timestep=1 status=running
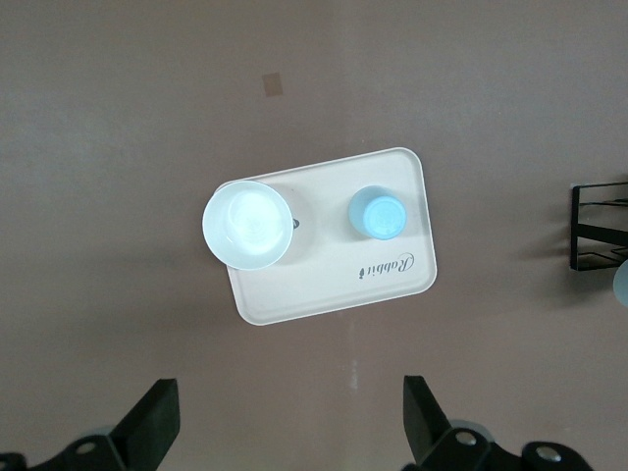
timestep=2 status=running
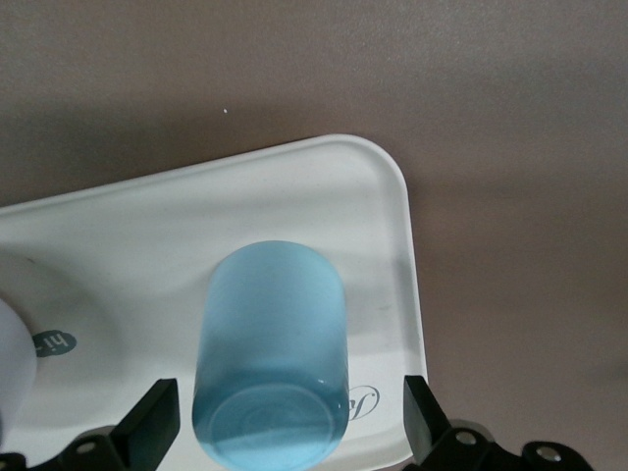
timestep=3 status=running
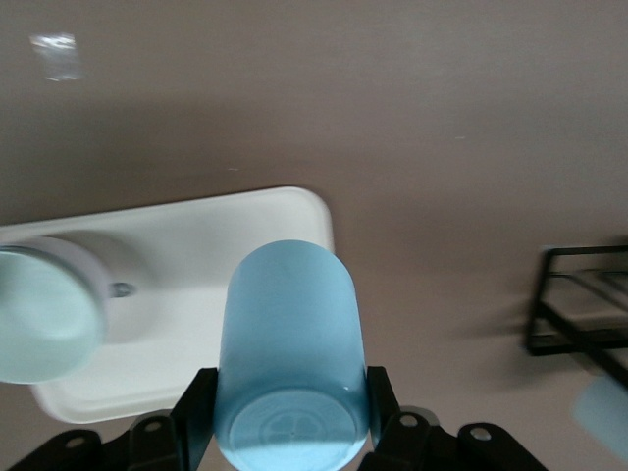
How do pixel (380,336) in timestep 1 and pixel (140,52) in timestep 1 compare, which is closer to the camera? pixel (140,52) in timestep 1
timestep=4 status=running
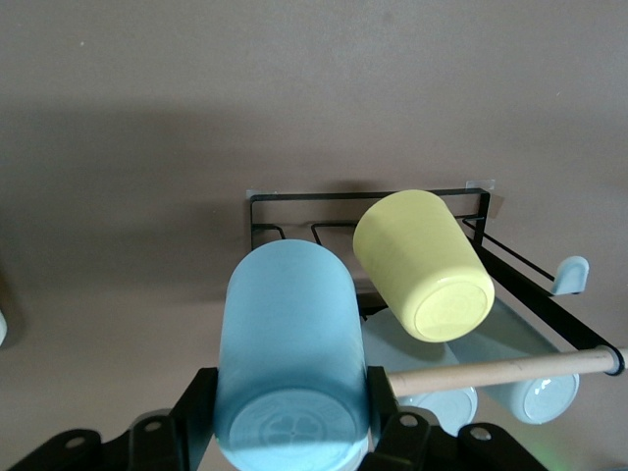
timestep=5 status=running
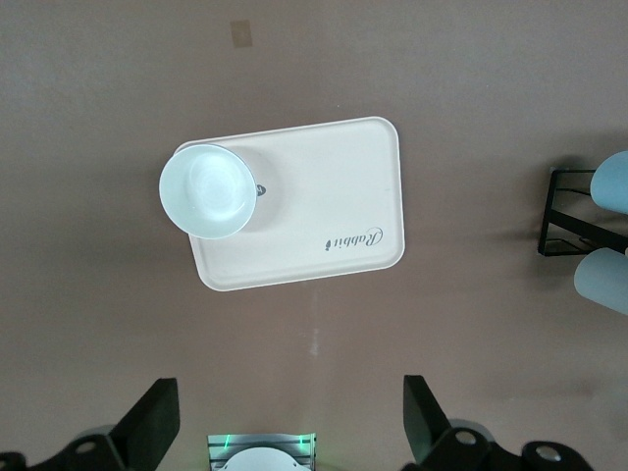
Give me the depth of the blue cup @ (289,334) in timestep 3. 14.1 cm
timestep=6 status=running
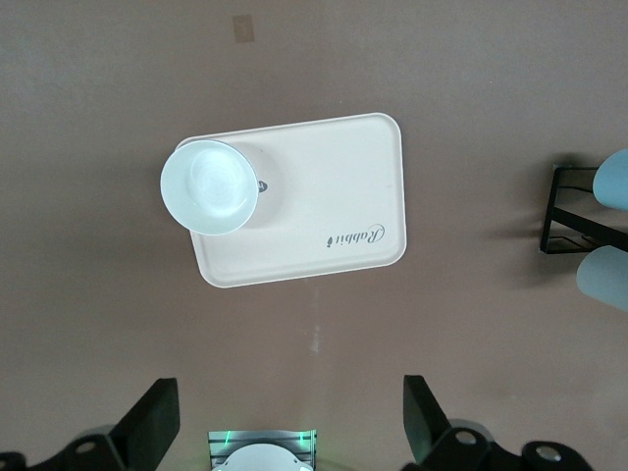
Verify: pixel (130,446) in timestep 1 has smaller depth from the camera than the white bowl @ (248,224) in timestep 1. yep
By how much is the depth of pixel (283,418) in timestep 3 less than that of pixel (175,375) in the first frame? 46.9 cm
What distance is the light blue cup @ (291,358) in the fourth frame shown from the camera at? 13.3 cm
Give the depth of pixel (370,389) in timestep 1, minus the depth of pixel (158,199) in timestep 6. 8.4 cm
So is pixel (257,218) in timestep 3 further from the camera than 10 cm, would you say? yep
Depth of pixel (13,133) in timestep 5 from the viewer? 49.0 cm
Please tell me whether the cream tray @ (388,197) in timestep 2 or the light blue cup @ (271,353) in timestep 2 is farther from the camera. the cream tray
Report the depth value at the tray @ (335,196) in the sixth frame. 54.0 cm
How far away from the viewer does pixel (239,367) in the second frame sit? 12.8 cm
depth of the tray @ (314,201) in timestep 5 54.1 cm
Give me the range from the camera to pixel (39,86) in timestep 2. 16.0 cm
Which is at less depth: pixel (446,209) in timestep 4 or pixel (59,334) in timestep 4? pixel (446,209) in timestep 4
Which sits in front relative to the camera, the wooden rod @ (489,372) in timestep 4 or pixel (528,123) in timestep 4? the wooden rod @ (489,372) in timestep 4
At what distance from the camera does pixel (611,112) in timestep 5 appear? 52.6 cm
